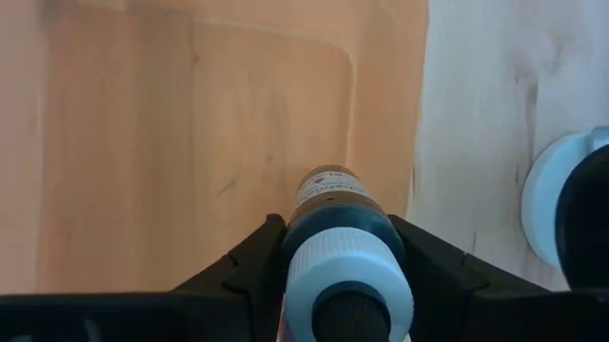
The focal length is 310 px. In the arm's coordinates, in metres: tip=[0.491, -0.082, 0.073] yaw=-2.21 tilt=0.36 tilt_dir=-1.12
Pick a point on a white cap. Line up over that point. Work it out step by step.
White cap: at (348, 275)
Spot straight below the gripper: (335, 225)
Offset right in the image ≈ -0.009 m (measured parallel to the ground, though from here the point appears right of the landing spot)
Offset up in the image ≈ -0.002 m
Image right, in the arm's axes = (cos(yaw), sin(yaw)) = (cos(-2.21), sin(-2.21)) = (-0.597, -0.803)
Image up, in the arm's axes = (-sin(yaw), cos(yaw)) = (0.803, -0.597)
Move = offset right × image right + offset up × image up = -0.009 × (-0.597, -0.803) + (-0.002) × (0.803, -0.597) = (0.004, 0.008) m
New position = tip + move = (0.491, -0.082) + (0.004, 0.008) = (0.495, -0.074) m
Distance to move = √(0.004² + 0.008²) = 0.009 m
Lined up already (within 0.02 m)? 0.009 < 0.02, so yes
